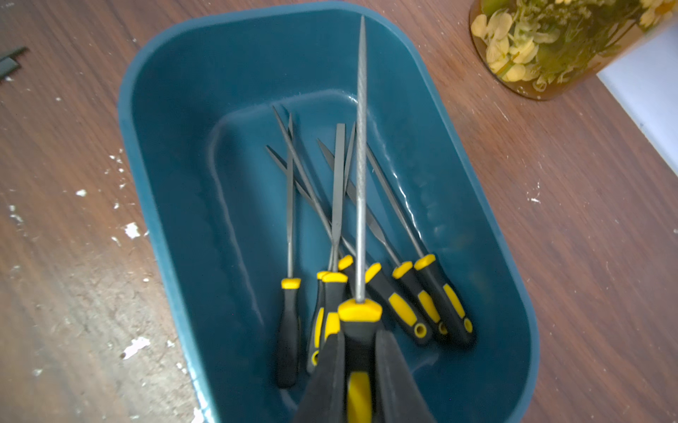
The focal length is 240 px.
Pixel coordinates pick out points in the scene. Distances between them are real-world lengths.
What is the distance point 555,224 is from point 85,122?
1.365 feet

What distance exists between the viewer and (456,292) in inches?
6.97

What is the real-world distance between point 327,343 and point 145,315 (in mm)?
145

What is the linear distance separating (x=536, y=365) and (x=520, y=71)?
0.251 meters

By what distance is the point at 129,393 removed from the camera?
0.466 ft

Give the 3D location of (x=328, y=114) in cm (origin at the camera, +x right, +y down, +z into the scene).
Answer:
(-1.5, -8.1, 21.0)

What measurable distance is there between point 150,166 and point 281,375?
131mm

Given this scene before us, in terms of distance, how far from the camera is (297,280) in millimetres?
161

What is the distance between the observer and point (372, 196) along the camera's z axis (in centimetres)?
19.9

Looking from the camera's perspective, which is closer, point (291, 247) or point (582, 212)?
point (291, 247)

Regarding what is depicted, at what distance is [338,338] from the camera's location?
80 mm

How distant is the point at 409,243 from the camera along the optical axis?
0.642 ft

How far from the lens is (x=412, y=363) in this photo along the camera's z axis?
0.171 meters

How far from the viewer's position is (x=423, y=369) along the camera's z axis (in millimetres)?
170

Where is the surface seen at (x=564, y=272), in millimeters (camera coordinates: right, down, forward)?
(214, 55, 233)

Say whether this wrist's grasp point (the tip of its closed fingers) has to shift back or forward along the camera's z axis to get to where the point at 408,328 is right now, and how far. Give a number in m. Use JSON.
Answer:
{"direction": "forward", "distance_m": 0.068}

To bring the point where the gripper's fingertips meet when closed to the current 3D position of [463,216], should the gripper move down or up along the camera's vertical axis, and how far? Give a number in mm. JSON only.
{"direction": "up", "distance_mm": 48}

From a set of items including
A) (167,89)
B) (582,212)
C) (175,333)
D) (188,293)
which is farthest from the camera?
(582,212)

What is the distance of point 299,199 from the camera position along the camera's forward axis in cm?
18.7

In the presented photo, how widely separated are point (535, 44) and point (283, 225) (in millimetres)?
274

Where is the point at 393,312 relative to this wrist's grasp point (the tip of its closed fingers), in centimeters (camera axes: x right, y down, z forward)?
(2.8, 1.4, 6.9)

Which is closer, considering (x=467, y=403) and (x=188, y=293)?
(x=188, y=293)

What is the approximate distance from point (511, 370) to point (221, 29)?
246 mm

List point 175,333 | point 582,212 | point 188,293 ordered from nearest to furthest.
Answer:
point 188,293, point 175,333, point 582,212

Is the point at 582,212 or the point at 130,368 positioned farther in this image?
the point at 582,212

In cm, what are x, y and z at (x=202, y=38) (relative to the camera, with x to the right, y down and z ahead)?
(-8.0, -9.1, 13.3)

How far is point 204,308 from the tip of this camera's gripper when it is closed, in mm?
74
